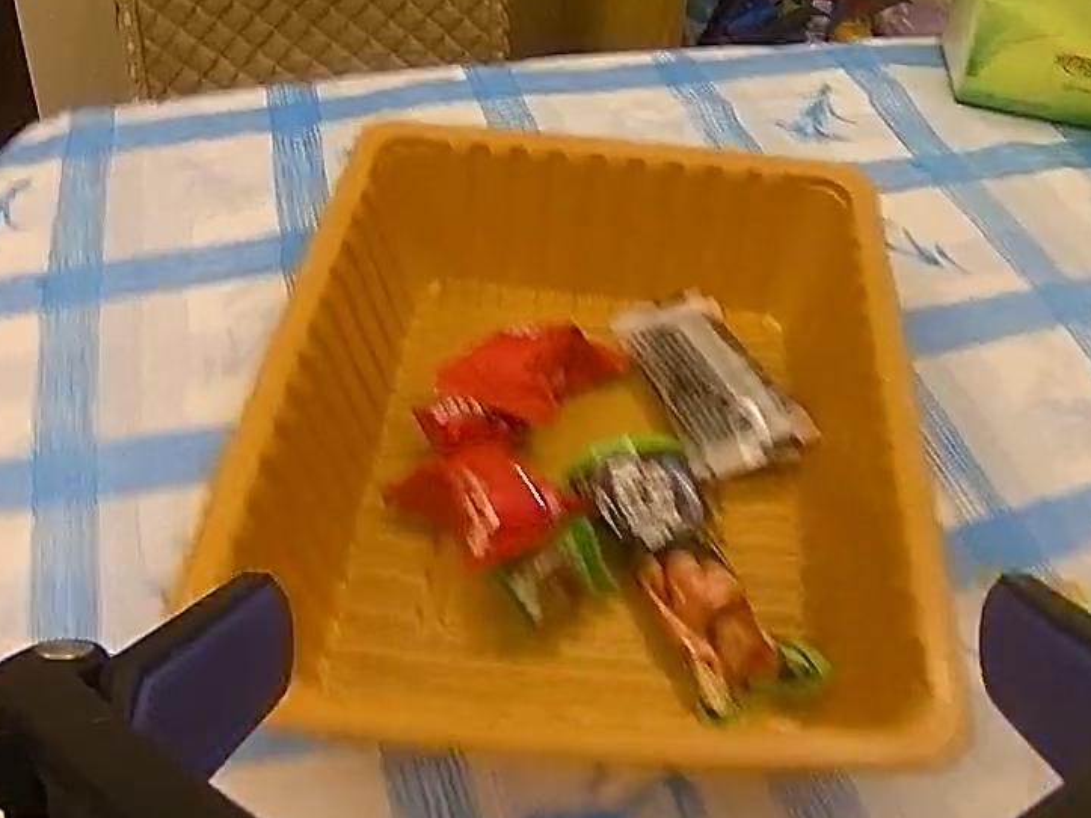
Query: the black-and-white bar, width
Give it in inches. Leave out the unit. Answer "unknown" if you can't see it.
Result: 1.5
